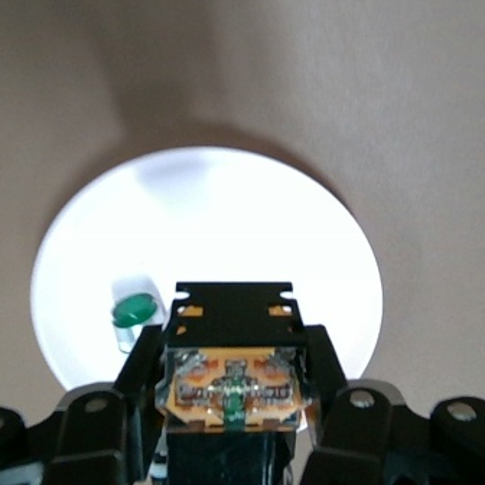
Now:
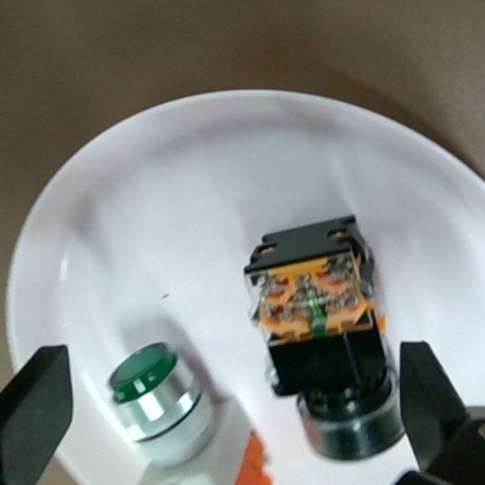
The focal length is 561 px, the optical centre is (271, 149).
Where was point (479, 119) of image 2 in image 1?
[354, 179]
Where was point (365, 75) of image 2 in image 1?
[295, 145]
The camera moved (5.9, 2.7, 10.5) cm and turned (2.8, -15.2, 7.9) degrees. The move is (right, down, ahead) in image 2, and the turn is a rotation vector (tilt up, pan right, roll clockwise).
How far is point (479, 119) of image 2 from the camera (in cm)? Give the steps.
Same point in image 1: (354, 179)
Lens distortion: small
Without the rotation = (354, 179) rotated by (-2.8, 15.2, -7.9) degrees = (522, 187)
Disparity in y = 187 − 119 = 68 px
Pixels from centre = 187 − 149 = 38 px
Depth = (focal length × move down − pixels from centre × move ahead) / disparity = (561 × 2.7 − 38 × 10.5) / 68 = (1514.7 − 399) / 68 = 1115.7 / 68 = 16.4 cm
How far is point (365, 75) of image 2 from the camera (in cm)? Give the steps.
Same point in image 1: (295, 145)
Lens distortion: small
Without the rotation = (295, 145) rotated by (-2.8, 15.2, -7.9) degrees = (450, 159)
Disparity in x = 450 − 365 = 85 px
Pixels from centre = 450 − 271 = 179 px
Depth = (focal length × move right − pixels from centre × move ahead) / disparity = (561 × 5.9 − 179 × 10.5) / 85 = (3309.9 − 1879.5) / 85 = 1430.4 / 85 = 16.8 cm
